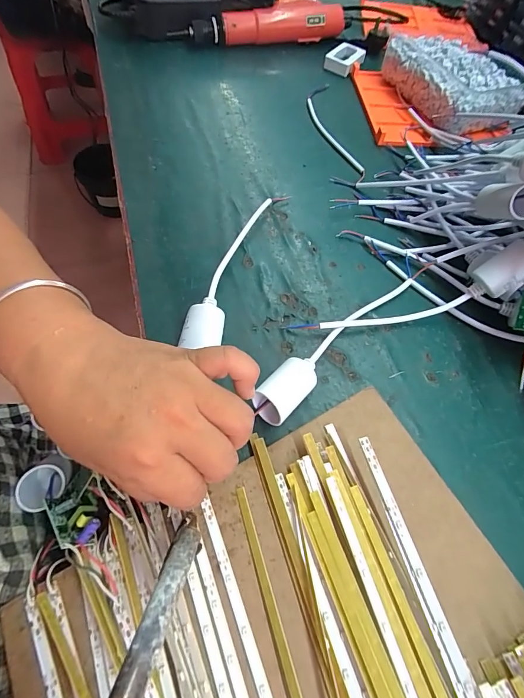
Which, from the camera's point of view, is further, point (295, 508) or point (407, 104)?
point (407, 104)

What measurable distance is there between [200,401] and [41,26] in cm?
145.0

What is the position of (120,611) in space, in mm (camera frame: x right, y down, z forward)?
(-73, 134, 202)

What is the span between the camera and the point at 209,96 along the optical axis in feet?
1.422

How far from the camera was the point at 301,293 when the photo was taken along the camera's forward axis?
1.028 feet

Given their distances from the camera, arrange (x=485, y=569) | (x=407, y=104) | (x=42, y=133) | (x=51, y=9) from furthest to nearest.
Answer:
(x=42, y=133)
(x=51, y=9)
(x=407, y=104)
(x=485, y=569)

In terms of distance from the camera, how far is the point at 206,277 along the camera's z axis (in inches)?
12.31

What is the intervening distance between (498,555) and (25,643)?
0.906ft

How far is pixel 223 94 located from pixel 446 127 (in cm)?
28.2

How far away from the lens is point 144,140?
1.271 feet

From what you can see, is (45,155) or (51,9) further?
(45,155)

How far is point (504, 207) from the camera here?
0.866 feet

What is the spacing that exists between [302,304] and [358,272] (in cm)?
6.8

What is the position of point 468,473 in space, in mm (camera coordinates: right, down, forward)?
(146, 86, 260)

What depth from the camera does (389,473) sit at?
25.1cm

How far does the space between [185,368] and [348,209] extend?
25.7 centimetres

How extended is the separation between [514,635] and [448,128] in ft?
1.583

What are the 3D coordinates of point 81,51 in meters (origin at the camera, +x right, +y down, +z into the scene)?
(-0.577, -0.955, 1.081)

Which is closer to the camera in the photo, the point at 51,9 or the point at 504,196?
the point at 504,196

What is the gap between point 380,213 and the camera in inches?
14.45

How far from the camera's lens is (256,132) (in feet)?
1.327

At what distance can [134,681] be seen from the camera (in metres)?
0.153

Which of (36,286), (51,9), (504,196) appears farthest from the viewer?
(51,9)
